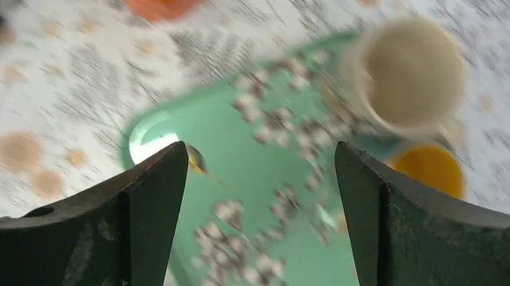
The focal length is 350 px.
Query: jaws left of the orange-lined mug near (428, 168)? Answer yes or no.
Result: Yes
Query: Looking at this photo, which direction (right or left) should the gripper shift to avoid the cream mug near (413, 75)?
Result: Left
Query: in the picture, is the orange-lined mug near (428, 168) down or up relative to the cream mug near (413, 75)?
Result: Down
